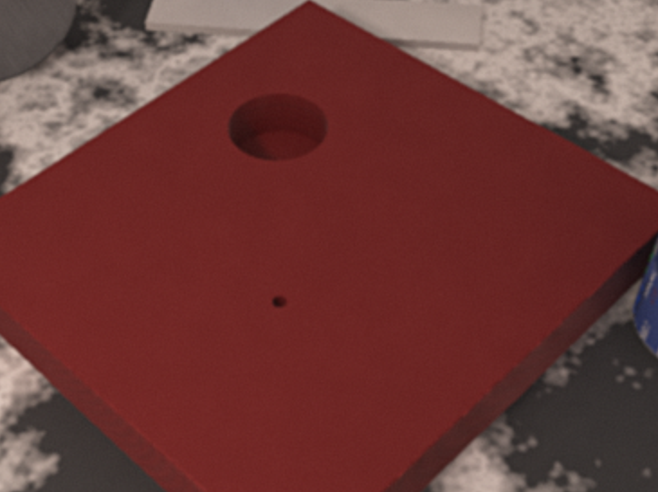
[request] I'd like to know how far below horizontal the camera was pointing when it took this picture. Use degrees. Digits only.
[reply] 48
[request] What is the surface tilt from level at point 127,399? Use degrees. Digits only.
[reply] 0
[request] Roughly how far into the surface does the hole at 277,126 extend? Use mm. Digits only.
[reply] 22
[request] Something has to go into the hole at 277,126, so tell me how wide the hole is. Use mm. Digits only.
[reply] 42
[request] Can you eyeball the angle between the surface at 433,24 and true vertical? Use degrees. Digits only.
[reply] 90
